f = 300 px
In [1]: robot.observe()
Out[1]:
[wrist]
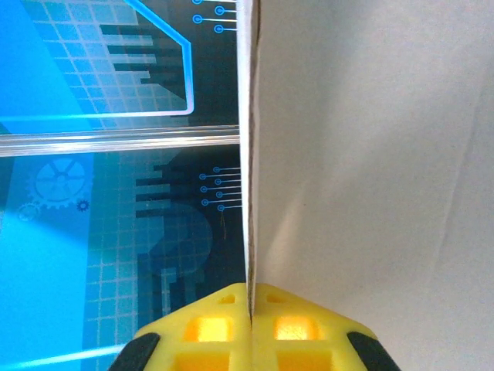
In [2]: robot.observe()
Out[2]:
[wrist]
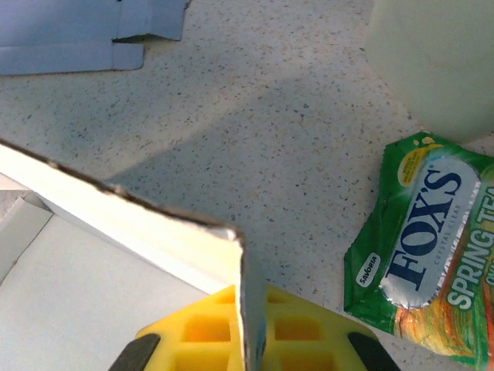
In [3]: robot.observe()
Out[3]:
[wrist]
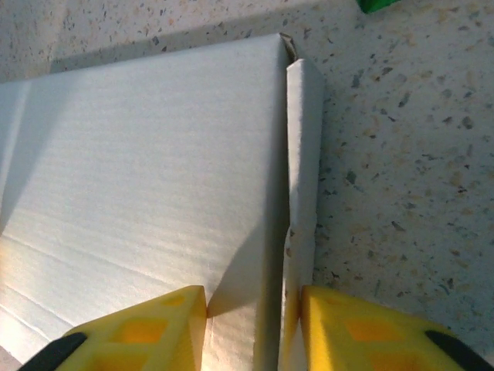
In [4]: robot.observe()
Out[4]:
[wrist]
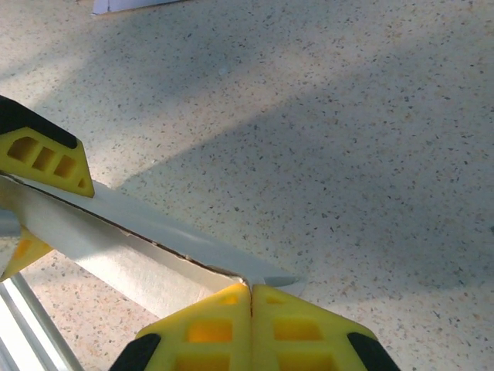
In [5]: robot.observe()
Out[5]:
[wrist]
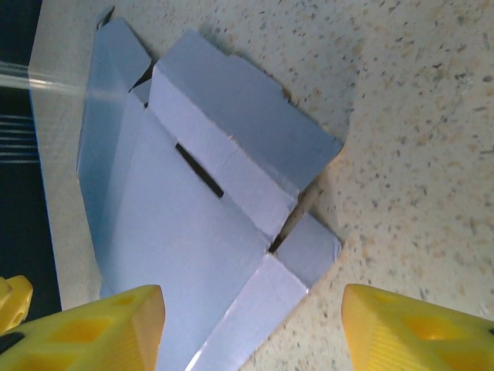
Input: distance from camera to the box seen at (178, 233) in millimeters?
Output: Roughly 205 mm
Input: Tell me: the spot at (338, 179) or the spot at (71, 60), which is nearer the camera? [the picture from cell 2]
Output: The spot at (338, 179)
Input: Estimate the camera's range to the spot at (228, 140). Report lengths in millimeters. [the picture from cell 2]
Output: Roughly 244 mm
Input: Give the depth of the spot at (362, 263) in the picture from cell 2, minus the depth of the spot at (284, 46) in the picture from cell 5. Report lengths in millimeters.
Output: 48 mm
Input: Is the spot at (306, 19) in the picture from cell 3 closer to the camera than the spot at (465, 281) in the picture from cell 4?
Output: Yes
